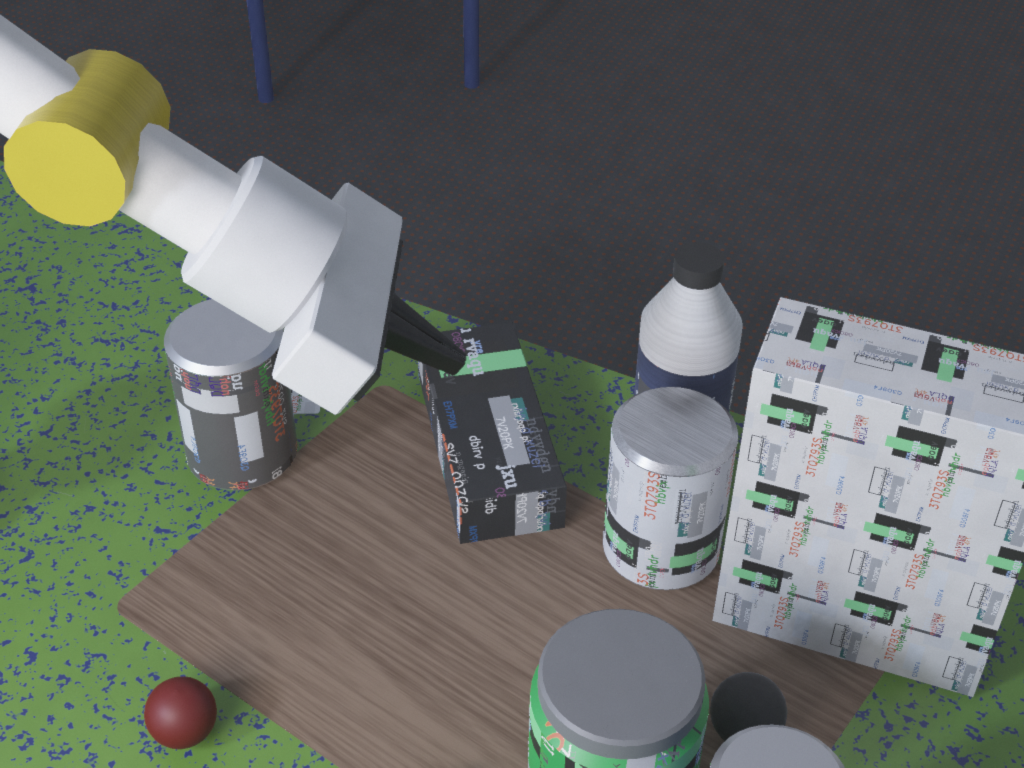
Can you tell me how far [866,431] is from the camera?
774 mm

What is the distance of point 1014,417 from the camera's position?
0.749 metres

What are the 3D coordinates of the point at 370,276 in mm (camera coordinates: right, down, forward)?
(-71, -54, 755)

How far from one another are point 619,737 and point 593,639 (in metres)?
0.058

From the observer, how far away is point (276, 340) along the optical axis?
3.075 ft

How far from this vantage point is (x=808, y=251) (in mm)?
2446

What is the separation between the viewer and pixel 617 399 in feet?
3.475

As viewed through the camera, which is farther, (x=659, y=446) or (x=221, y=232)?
(x=659, y=446)

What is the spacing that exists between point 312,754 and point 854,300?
1678 millimetres

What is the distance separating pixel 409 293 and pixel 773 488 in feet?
5.169

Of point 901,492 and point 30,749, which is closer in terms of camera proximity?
point 901,492

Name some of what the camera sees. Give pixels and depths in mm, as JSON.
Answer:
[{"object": "jar", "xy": [618, 695], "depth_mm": 729}, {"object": "can", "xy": [668, 487], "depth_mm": 866}]

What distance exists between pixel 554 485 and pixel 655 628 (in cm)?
19.9

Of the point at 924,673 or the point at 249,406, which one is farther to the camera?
the point at 249,406

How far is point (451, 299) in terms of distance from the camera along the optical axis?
2.348 m

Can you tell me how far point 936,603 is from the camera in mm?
837

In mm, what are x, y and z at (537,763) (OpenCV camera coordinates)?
(13, 191, 760)

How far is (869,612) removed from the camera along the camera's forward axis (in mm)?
861
